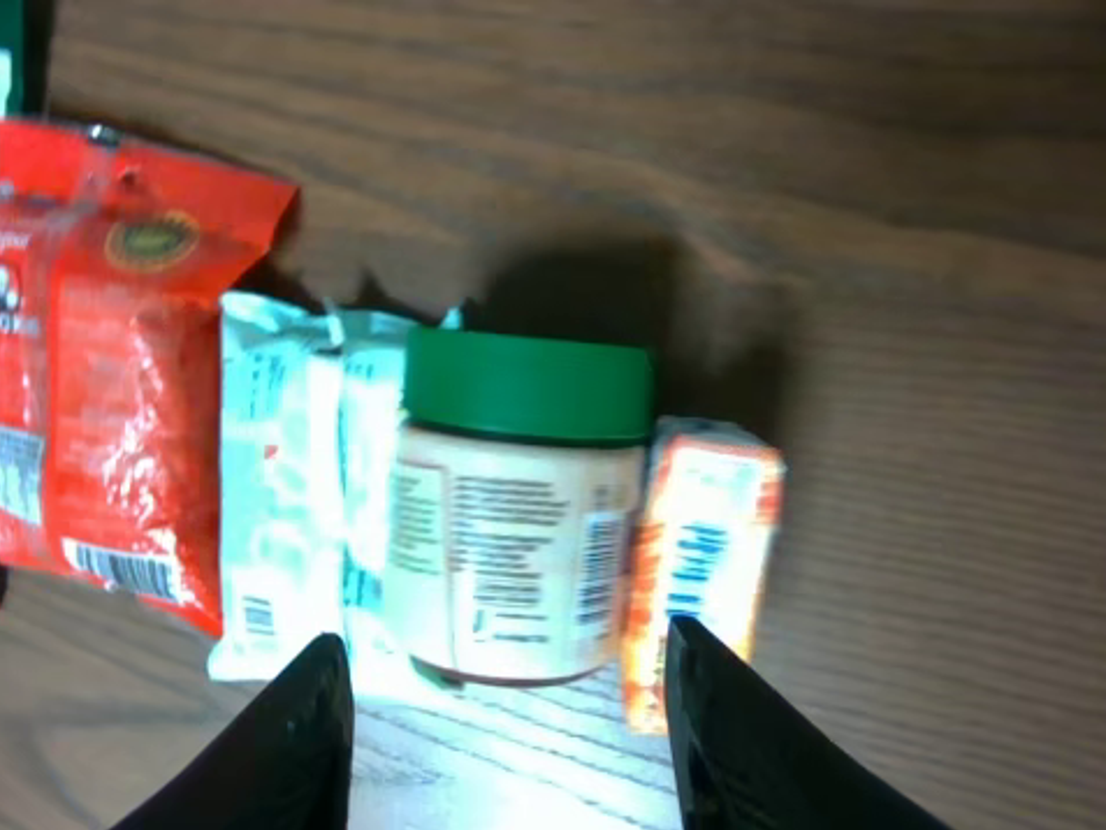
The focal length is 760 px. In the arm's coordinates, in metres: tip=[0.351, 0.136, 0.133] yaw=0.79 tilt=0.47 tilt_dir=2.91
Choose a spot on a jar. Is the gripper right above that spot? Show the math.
Jar: pixel (520, 464)
Where the gripper would land: (579, 558)
Offset right in the image ≈ -0.013 m
Offset up in the image ≈ 0.021 m
Image right, in the arm's axes = (cos(yaw), sin(yaw)) = (cos(0.79), sin(0.79)) = (0.704, 0.710)
Image up, in the arm's axes = (-sin(yaw), cos(yaw)) = (-0.710, 0.704)
Move = offset right * image right + offset up * image up = -0.013 * (0.704, 0.710) + 0.021 * (-0.710, 0.704) = (-0.024, 0.006) m
New position = tip + move = (0.351, 0.136) + (-0.024, 0.006) = (0.327, 0.142) m
Distance to move = sqrt((-0.024)^2 + 0.006^2) = 0.025 m
Lined up (within 0.02 m)? 0.025 >= 0.02, so no
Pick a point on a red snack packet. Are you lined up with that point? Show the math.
Red snack packet: pixel (133, 223)
Where the gripper would land: (579, 558)
Offset right in the image ≈ -0.154 m
Offset up in the image ≈ 0.093 m
Image right, in the arm's axes = (cos(yaw), sin(yaw)) = (cos(0.79), sin(0.79)) = (0.704, 0.710)
Image up, in the arm's axes = (-sin(yaw), cos(yaw)) = (-0.710, 0.704)
Move = offset right * image right + offset up * image up = -0.154 * (0.704, 0.710) + 0.093 * (-0.710, 0.704) = (-0.174, -0.044) m
New position = tip + move = (0.351, 0.136) + (-0.174, -0.044) = (0.177, 0.092) m
Distance to move = sqrt((-0.174)^2 + (-0.044)^2) = 0.179 m
Lined up (within 0.02 m)? 0.179 >= 0.02, so no
